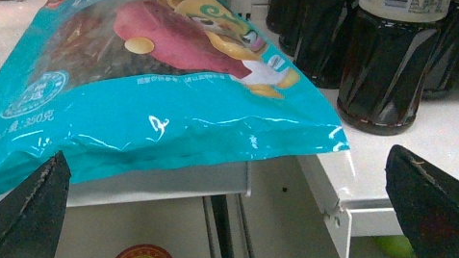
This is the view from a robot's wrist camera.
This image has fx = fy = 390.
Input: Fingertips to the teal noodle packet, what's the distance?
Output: 5.4 inches.
